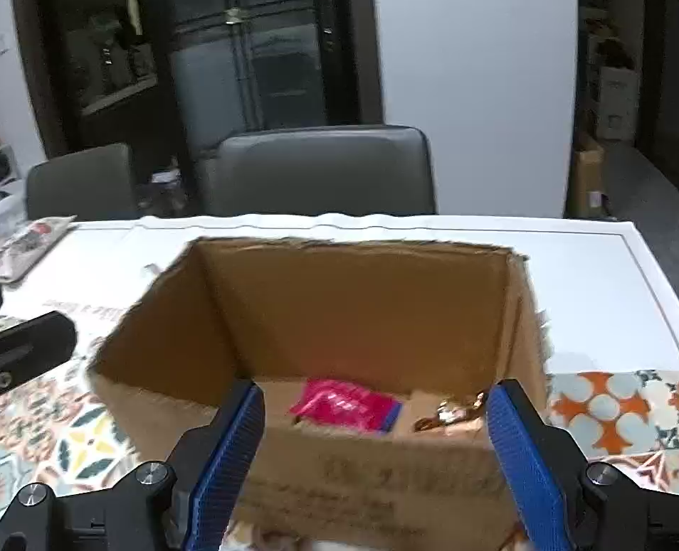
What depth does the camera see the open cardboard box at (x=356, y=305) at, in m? around 0.309 m
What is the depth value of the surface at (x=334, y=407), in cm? around 32.2 cm
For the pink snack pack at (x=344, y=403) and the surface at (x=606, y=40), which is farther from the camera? the surface at (x=606, y=40)
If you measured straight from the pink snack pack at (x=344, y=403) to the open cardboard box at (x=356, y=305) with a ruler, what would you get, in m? around 0.077 m
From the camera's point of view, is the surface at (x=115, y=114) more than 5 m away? no
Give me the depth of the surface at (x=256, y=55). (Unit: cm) around 136.4 cm
